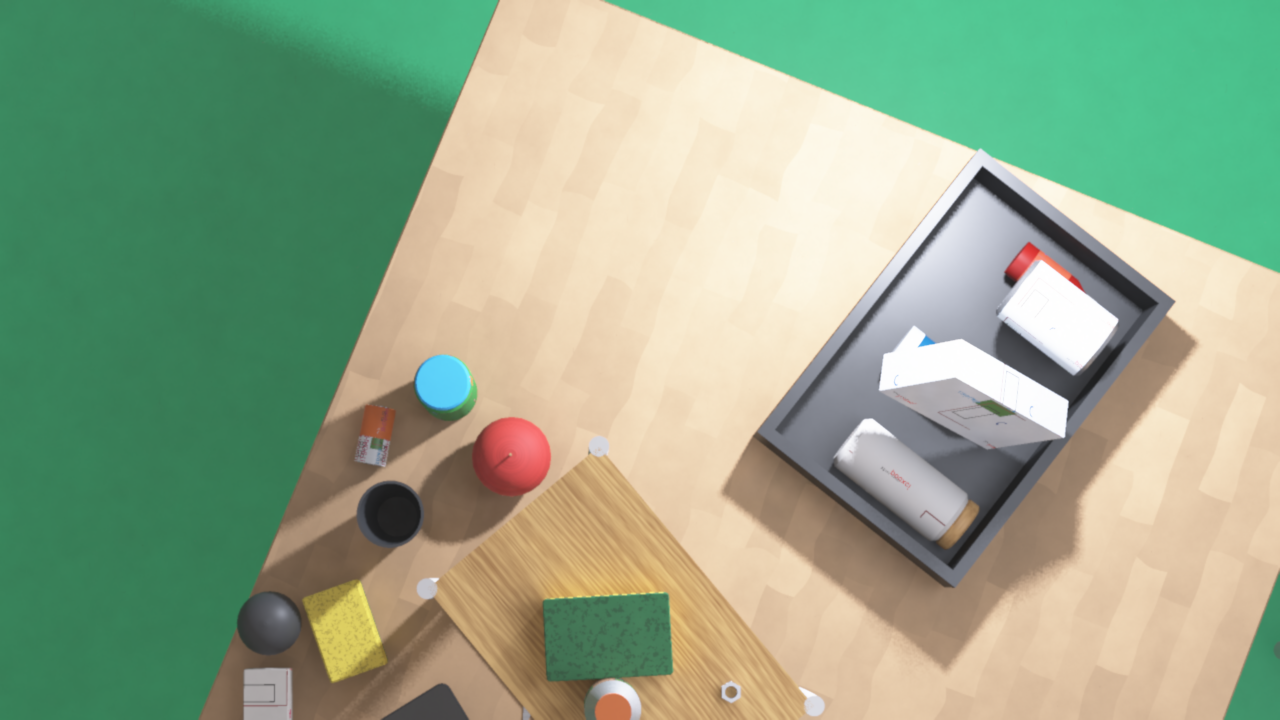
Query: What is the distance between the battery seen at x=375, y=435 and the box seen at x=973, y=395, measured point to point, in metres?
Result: roughly 0.63 m
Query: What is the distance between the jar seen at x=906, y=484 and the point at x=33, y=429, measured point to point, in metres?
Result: roughly 1.46 m
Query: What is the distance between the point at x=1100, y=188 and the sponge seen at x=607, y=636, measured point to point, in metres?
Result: roughly 1.67 m
